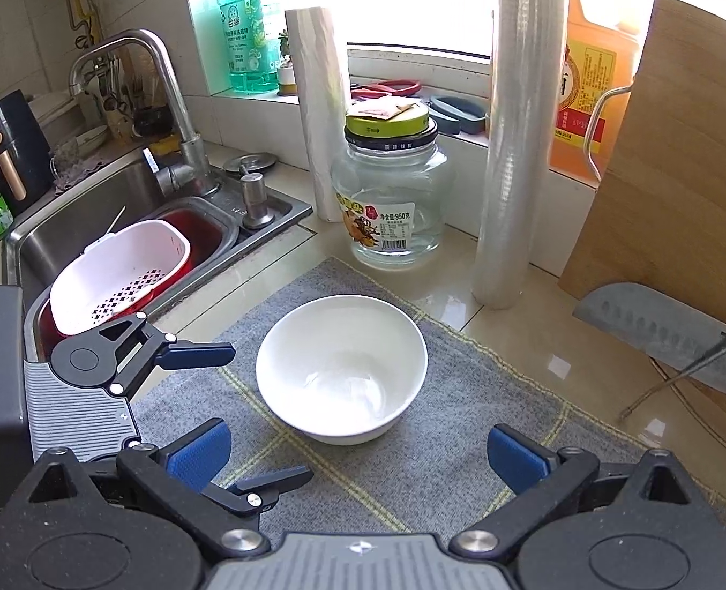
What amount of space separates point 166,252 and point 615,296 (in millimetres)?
524

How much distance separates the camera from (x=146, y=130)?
0.736 meters

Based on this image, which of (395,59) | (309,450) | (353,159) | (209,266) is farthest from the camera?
(395,59)

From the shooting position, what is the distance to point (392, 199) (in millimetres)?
337

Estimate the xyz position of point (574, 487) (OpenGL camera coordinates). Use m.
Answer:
(0.045, -0.039, -0.068)

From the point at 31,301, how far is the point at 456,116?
708mm

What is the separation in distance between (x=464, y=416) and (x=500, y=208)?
15.8 centimetres

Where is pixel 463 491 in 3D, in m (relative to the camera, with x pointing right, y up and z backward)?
(0.067, -0.127, -0.233)

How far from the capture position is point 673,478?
0.205ft

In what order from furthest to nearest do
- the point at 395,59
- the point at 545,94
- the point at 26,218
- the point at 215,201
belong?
the point at 26,218
the point at 215,201
the point at 395,59
the point at 545,94

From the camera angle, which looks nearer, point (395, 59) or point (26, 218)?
point (395, 59)

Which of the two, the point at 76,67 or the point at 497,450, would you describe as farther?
the point at 76,67

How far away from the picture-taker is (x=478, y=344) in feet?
1.030

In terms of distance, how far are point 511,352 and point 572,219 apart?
0.136 m

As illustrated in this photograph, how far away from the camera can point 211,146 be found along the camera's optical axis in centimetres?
71.5

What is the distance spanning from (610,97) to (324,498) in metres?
0.357

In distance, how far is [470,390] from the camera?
0.284 meters

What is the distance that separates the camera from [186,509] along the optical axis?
0.196ft

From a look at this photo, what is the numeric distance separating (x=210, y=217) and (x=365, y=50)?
1.083ft

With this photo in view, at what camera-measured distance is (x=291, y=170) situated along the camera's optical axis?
1.898 ft

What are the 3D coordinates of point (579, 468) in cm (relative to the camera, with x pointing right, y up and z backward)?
(5.0, -3.8, -7.5)

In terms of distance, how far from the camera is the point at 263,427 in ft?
0.908

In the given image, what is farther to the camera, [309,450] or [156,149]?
[156,149]
